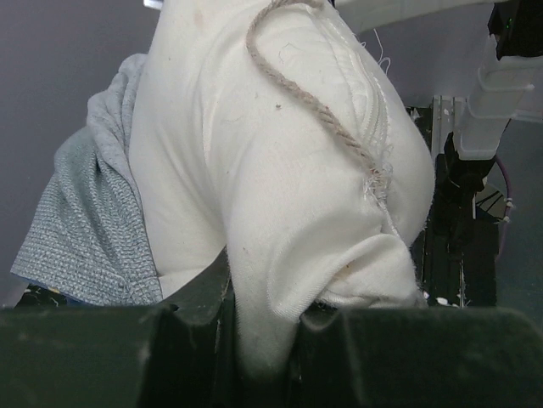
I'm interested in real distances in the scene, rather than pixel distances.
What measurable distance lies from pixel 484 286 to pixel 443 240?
0.101 metres

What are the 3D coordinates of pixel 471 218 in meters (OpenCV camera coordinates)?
(0.393, 0.022, 0.629)

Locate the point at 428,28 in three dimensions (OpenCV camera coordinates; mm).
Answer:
(347, -376, 697)

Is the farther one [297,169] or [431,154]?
[431,154]

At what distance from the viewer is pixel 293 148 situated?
0.292ft

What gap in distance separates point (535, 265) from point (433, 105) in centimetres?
42.5

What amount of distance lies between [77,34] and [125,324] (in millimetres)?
834

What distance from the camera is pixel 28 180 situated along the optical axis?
628mm

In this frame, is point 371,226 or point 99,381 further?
point 371,226

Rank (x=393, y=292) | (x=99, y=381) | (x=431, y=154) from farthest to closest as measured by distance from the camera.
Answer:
(x=431, y=154)
(x=393, y=292)
(x=99, y=381)

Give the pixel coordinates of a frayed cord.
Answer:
(322, 119)

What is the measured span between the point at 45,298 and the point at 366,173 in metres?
0.713

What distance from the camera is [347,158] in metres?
0.089

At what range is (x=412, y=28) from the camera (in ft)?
2.312

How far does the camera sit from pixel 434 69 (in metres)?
0.765

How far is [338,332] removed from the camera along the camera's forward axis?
0.033m

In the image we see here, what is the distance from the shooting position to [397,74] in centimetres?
79.7

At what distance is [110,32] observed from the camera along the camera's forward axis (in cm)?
76.4
